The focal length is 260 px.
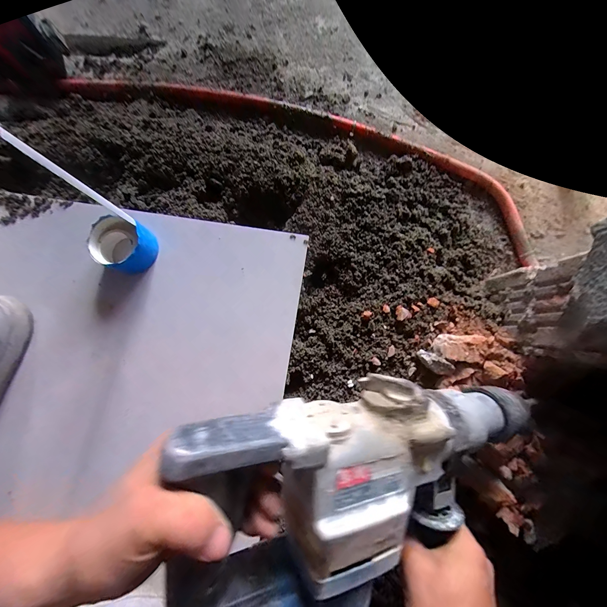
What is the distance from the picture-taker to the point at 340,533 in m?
0.180

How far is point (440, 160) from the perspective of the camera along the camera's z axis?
1.522ft

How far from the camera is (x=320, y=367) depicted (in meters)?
0.383

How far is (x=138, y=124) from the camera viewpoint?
0.482 meters

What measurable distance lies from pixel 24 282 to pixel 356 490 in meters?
0.545

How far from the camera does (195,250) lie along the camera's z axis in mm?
392

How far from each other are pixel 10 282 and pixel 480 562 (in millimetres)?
687

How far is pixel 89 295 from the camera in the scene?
389mm

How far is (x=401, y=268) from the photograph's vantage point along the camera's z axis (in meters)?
0.397

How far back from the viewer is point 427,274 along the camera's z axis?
39.5 cm

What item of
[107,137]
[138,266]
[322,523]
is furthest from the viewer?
[107,137]

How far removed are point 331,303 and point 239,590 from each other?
0.316 metres

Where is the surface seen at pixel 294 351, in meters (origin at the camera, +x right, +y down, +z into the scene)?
(-0.013, 0.072, 0.382)

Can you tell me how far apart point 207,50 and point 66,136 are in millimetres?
327

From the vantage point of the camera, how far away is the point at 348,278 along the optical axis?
396 mm

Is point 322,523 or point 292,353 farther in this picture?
point 292,353

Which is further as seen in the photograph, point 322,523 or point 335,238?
point 335,238

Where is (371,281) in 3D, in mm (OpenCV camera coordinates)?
(105, -34, 395)

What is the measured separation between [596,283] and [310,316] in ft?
1.029

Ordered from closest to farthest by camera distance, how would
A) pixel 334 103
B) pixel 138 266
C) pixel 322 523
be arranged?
pixel 322 523
pixel 138 266
pixel 334 103

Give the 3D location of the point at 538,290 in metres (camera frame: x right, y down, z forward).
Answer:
(0.301, -0.016, 0.327)

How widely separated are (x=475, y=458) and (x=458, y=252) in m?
0.308

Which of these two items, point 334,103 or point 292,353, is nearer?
point 292,353
